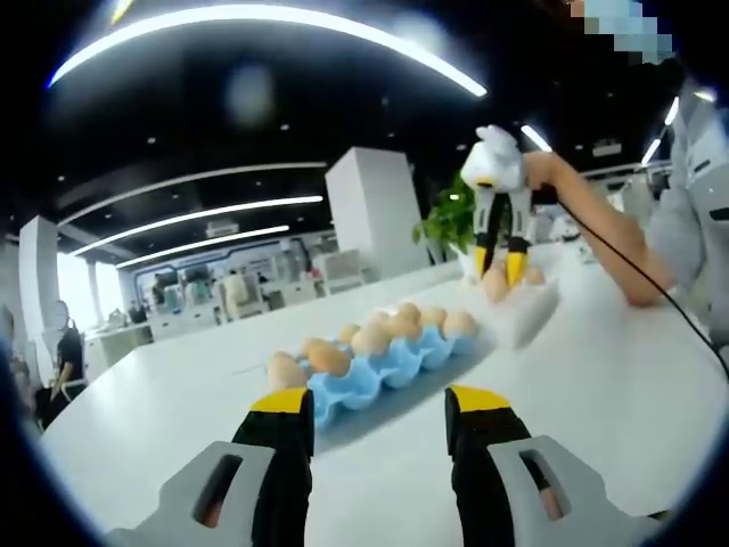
Input: Estimate the distance from the camera to the spot at pixel (540,409). In m, please. Use a full sentence.
Output: Looking through the camera, the spot at pixel (540,409) is about 0.13m away.
Input: Give the depth of the spot at pixel (214,190) relative to the camera. In m, please. Use a full sentence.
Output: In camera coordinates, the spot at pixel (214,190) has a depth of 3.31m.
Input: Is the spot at pixel (343,211) more in the foreground than the spot at pixel (374,291)? Write 1 for yes and 0 for no.
Output: 0
Input: Please tell me the depth of the spot at pixel (213,169) as seen from the camera. In m, please. Use a full sentence.
Output: From the lens, the spot at pixel (213,169) is about 2.80m away.
Input: Give me the depth of the spot at pixel (377,246). In m, please. Use a full sentence.
Output: Along the camera's viewing axis, the spot at pixel (377,246) is 3.46m out.
Input: How far off is the spot at pixel (174,226) from whoever took this picture, in m? Use a full sentence.
Output: From the lens, the spot at pixel (174,226) is about 3.56m away.
